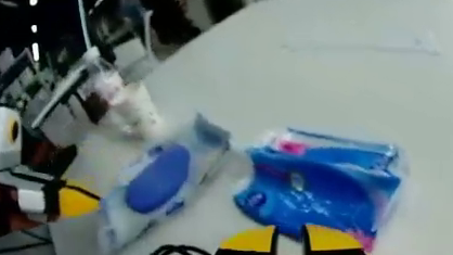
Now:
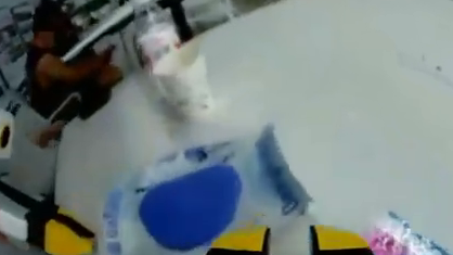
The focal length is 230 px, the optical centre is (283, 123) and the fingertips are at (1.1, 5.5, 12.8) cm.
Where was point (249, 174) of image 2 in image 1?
[193, 145]
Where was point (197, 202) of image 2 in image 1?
[163, 174]
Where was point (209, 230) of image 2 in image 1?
[175, 186]
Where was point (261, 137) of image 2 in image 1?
[195, 121]
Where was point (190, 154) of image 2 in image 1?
[151, 152]
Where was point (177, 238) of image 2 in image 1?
[154, 201]
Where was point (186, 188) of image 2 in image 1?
[154, 170]
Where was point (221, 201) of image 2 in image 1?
[178, 168]
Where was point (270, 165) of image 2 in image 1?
[205, 133]
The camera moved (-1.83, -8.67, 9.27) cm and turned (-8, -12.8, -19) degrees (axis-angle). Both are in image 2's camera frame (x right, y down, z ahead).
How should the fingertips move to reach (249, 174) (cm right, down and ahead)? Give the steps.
Same point in image 1: (193, 145)
Lens distortion: small
With the camera's turn undone = (193, 145) rotated by (8, 12.8, 19) degrees = (250, 92)
Parallax in y = 92 - 174 = -82 px
Pixels from centre = 92 - 123 = -31 px
Depth = (focal length × move down - pixels from centre × move ahead) / parallax = (230 × (-8.67) - (-31) × 9.27) / (-82) = (-1994.1 - (-287.37)) / (-82) = -1706.73 / (-82) = 20.8 cm
Right of the camera = (x - centre x) × depth / focal length = (249 - 283) × 20.8 / 230 = -3.1 cm
Down from the camera = (y - centre y) × depth / focal length = (174 - 123) × 20.8 / 230 = 4.6 cm
From the fingertips = (right, down, depth) - fingertips = (-3.1, 4.6, 20.8) - (1.1, 5.5, 12.8) = (-4.2, -0.9, 8.0) cm
If I closed now, would that point be between the fingertips? no
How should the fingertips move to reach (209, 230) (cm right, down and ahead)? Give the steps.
Same point in image 1: (175, 186)
Lens distortion: too large to triangulate
Depth ≈ 16.7 cm
Right of the camera ≈ -6.0 cm
Down from the camera ≈ 8.8 cm
From the fingertips = (right, down, depth) - fingertips = (-6.0, 8.8, 16.7) - (1.1, 5.5, 12.8) = (-7.1, 3.3, 3.9) cm
If I closed now, would that point be between the fingertips? no
